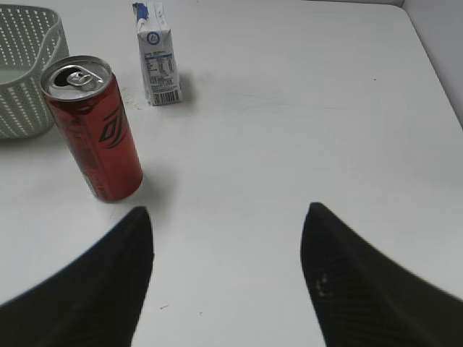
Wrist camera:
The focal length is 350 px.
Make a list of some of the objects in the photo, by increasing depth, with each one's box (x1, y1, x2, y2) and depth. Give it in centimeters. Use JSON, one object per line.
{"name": "red soda can", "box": [41, 56, 143, 201], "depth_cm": 26.1}
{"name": "white milk carton", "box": [132, 2, 182, 106], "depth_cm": 41.6}
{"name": "gray plastic basket", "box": [0, 4, 69, 139], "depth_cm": 45.4}

